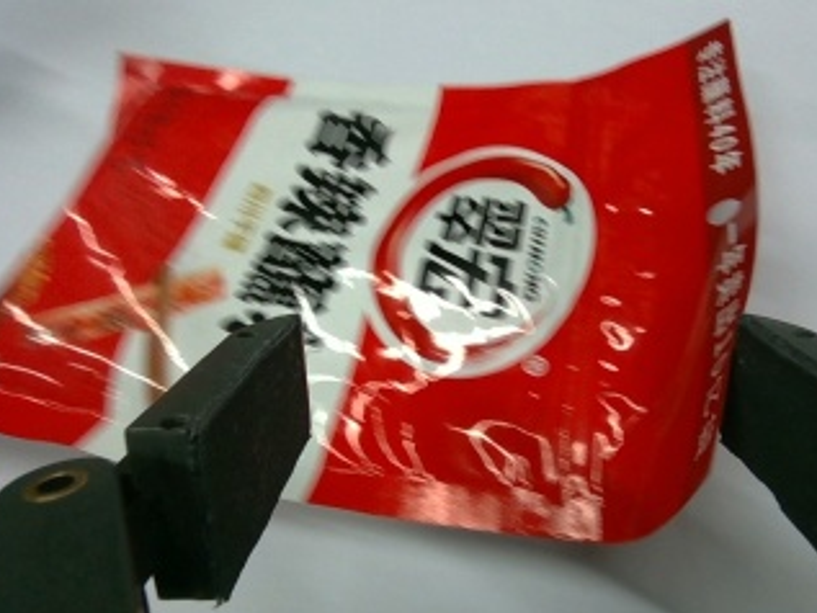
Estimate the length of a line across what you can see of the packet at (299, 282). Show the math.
Physical span ≈ 19.0 cm
Opposite edges: (11, 282), (748, 282)
Span in pixels = 748 - 11 = 737 px
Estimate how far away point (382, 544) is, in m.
0.12
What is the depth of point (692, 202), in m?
0.15
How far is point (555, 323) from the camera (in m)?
0.14
